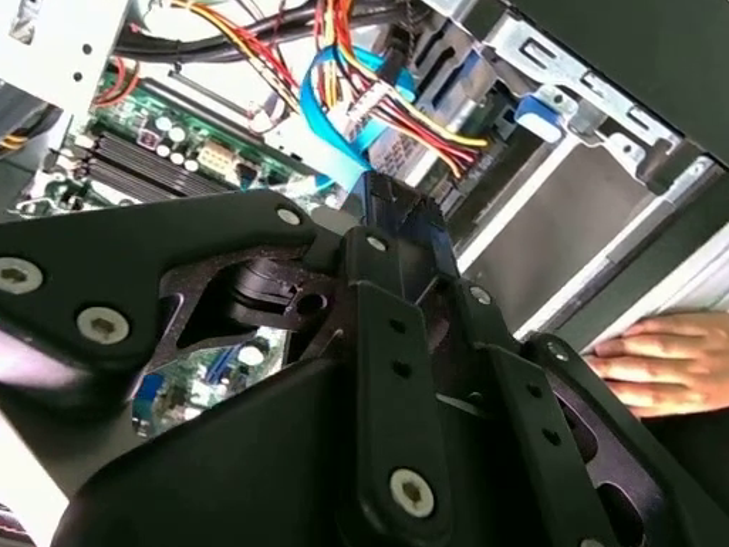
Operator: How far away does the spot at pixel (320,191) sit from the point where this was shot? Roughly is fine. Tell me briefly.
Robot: The spot at pixel (320,191) has a depth from the camera of 32 centimeters.
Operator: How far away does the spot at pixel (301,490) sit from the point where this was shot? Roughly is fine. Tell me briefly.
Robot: The spot at pixel (301,490) has a depth from the camera of 7 centimeters.
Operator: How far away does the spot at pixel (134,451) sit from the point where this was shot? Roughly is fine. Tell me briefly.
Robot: The spot at pixel (134,451) has a depth from the camera of 6 centimeters.
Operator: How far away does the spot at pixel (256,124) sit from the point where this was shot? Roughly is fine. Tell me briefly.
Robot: The spot at pixel (256,124) has a depth from the camera of 34 centimeters.
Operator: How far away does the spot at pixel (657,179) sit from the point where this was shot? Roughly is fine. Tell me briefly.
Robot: The spot at pixel (657,179) has a depth from the camera of 20 centimeters.
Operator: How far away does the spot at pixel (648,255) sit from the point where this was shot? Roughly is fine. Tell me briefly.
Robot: The spot at pixel (648,255) has a depth from the camera of 22 centimeters.
